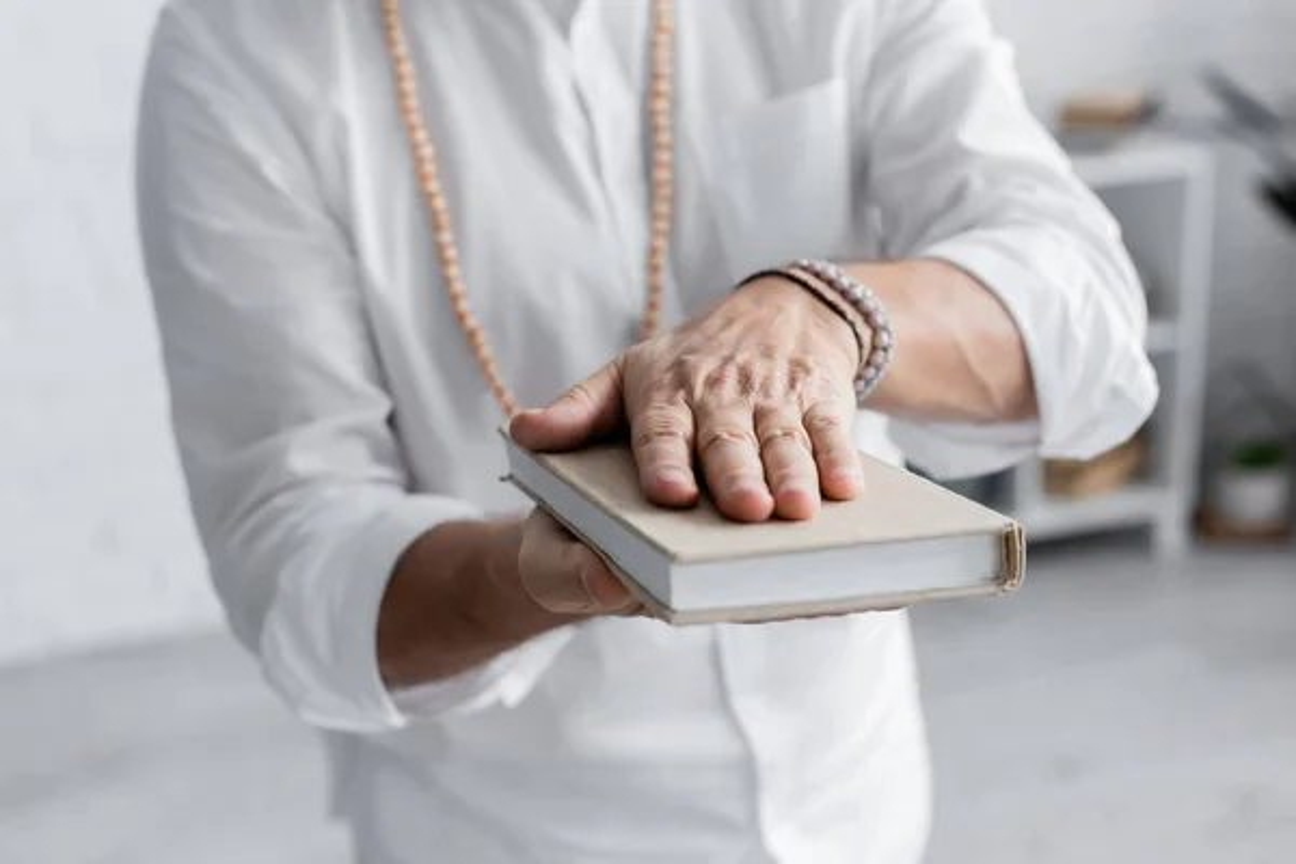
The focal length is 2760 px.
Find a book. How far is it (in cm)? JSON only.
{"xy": [776, 554], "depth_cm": 109.1}
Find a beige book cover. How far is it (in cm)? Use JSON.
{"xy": [780, 538], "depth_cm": 110.4}
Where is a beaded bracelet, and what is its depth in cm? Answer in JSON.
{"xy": [849, 312], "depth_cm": 131.8}
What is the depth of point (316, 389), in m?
1.46
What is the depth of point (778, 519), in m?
1.13
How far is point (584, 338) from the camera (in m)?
1.50
